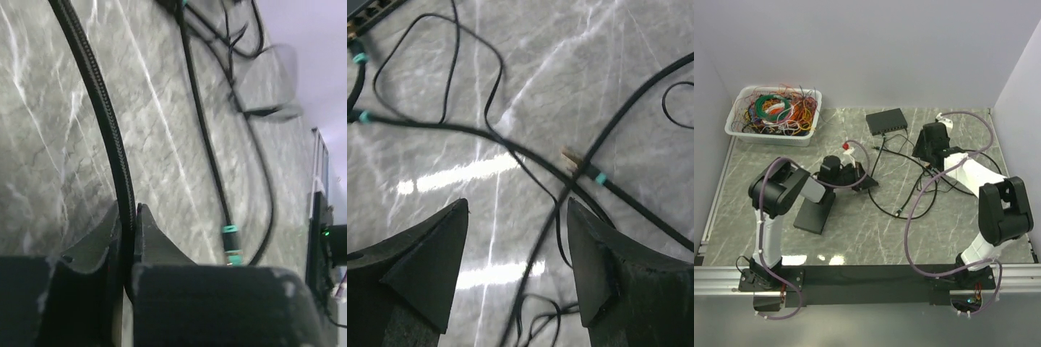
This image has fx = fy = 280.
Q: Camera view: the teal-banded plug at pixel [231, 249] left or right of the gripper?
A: right
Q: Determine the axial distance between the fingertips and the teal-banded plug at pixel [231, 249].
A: 2.4 centimetres
